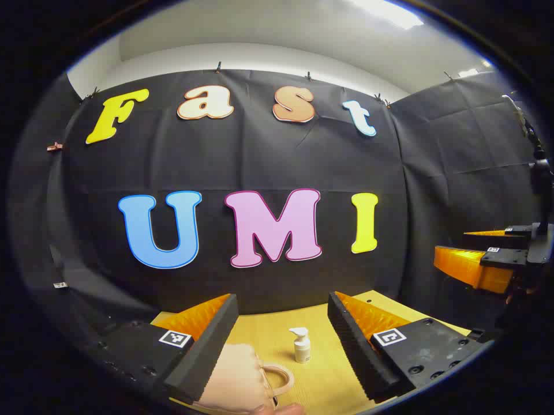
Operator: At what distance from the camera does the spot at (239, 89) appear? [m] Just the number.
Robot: 0.699
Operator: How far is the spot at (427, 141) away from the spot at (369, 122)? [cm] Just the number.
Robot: 40.7
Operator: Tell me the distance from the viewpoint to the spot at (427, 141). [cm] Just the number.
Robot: 79.4
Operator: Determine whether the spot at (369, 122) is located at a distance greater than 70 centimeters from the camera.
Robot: Yes.
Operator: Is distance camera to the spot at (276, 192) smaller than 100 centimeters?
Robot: Yes.
